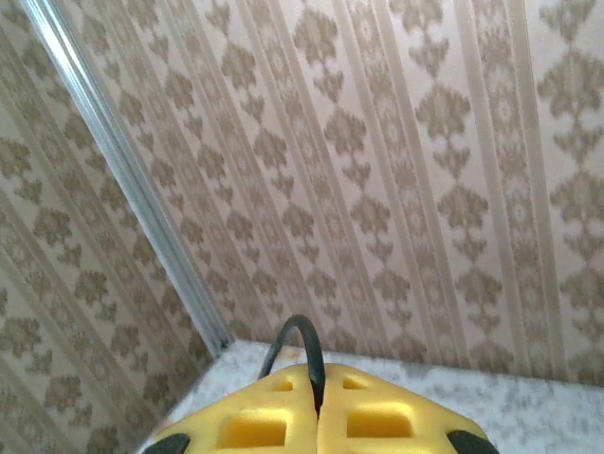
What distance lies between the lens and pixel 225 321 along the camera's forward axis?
1.01 metres

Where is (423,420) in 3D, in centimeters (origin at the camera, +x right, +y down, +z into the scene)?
(2.0, 3.1, 6.5)

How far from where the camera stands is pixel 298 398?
74mm

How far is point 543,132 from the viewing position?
1.532 feet

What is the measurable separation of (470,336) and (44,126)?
82.6 centimetres

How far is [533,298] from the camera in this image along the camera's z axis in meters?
0.57

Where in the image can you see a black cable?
(313, 346)

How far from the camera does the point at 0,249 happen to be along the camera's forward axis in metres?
0.69

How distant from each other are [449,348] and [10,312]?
0.74 meters

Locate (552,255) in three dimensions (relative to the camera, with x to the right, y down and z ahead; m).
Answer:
(0.330, 0.038, 0.531)

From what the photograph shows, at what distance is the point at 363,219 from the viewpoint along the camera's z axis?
656 mm

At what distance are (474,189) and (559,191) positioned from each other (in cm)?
9.8

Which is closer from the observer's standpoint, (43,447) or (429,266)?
(429,266)

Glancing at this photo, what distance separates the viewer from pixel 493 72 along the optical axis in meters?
0.46

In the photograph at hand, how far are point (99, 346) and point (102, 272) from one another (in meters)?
0.14

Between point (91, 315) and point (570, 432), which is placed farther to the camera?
point (91, 315)

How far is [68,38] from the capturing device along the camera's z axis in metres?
0.76

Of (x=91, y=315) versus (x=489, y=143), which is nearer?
(x=489, y=143)
